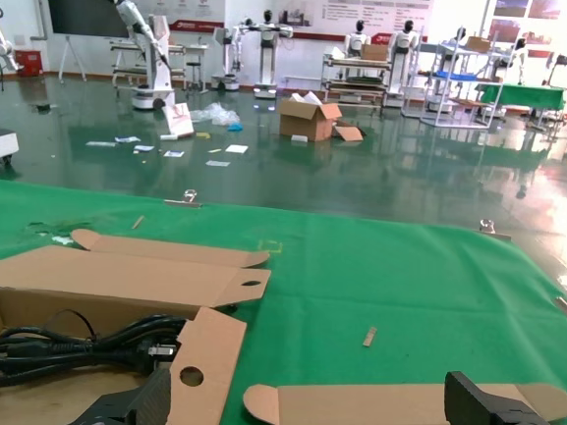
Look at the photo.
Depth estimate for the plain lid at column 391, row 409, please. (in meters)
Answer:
Looks like 0.358 m.
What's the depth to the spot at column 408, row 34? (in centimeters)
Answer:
It's about 539.5 cm away.
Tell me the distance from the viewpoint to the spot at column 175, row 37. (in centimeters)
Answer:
I'd say 594.2 cm.
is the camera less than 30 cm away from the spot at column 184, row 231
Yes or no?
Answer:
no
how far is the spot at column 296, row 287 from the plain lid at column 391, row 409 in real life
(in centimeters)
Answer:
They're about 21.0 cm apart.
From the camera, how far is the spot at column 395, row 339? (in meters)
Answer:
Estimated at 0.452 m.
